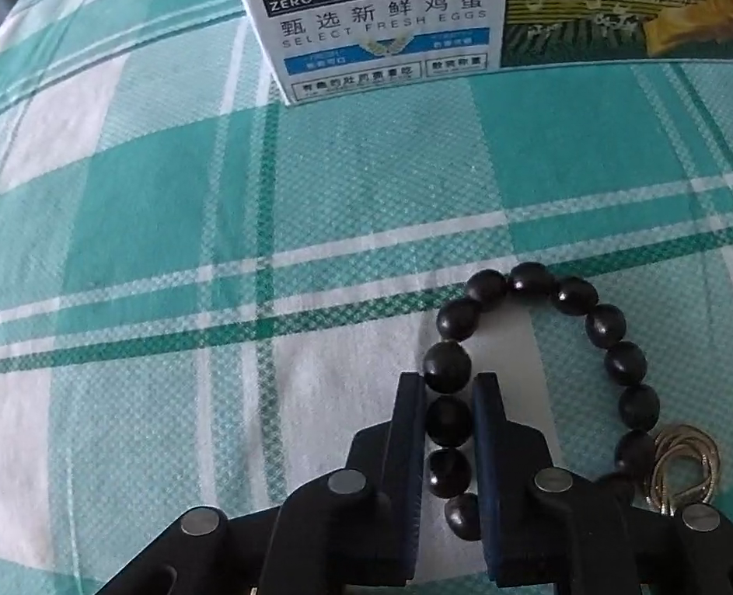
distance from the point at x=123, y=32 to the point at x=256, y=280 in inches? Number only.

8.2

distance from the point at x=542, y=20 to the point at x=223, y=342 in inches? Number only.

6.2

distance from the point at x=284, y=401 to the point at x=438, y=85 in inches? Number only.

5.0

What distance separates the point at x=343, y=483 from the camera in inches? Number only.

3.1

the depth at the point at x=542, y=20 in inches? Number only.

5.7

